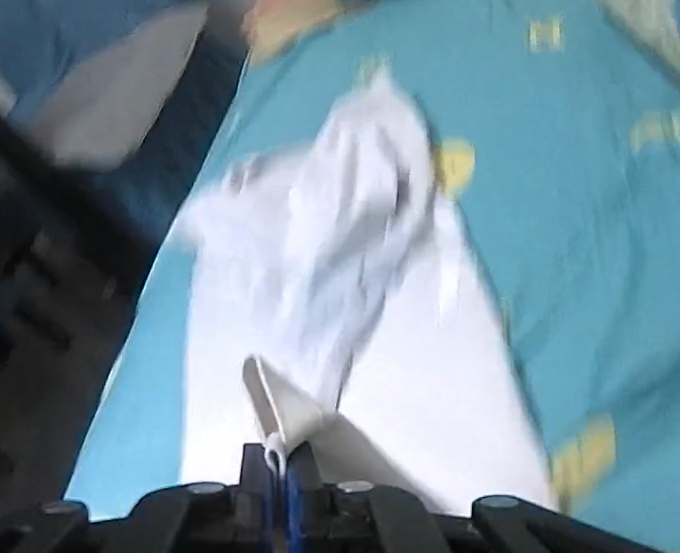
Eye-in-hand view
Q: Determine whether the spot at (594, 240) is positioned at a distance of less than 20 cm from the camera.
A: no
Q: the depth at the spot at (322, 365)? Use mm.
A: about 408 mm
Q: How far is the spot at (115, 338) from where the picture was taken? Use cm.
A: about 126.5 cm
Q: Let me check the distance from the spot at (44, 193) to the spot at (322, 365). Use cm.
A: about 76.7 cm
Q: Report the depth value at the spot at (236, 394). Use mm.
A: about 417 mm
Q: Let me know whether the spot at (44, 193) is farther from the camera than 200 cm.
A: no
